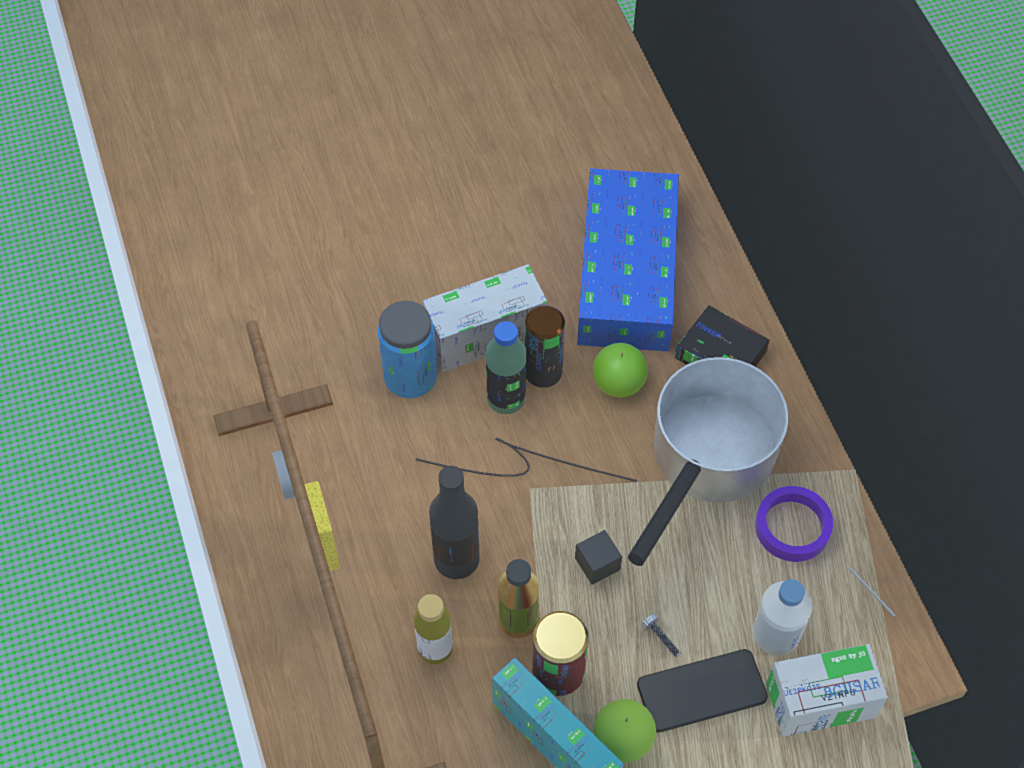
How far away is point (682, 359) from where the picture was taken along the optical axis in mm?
2256

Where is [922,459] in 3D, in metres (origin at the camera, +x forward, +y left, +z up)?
(2.518, -0.637, -0.117)

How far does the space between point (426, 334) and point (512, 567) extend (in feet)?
1.168

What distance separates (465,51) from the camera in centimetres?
255.5

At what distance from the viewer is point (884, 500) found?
272.1cm

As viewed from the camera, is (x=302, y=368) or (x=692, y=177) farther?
(x=692, y=177)

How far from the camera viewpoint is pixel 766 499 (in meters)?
2.127

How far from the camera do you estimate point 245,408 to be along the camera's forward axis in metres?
2.213

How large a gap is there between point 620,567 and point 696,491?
0.147 m

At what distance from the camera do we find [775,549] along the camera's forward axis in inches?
82.54

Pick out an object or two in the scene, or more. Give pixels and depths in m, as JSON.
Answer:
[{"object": "box", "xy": [629, 260], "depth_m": 2.264}, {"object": "bottle", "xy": [506, 370], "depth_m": 2.122}]

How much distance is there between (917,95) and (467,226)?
0.662 meters

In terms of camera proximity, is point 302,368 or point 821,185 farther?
point 821,185

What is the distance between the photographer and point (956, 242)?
219.6 centimetres

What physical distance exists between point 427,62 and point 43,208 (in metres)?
1.351

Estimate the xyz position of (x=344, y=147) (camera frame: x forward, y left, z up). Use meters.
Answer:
(2.458, 0.254, 0.358)

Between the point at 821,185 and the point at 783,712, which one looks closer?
the point at 783,712

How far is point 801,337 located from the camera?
9.454ft
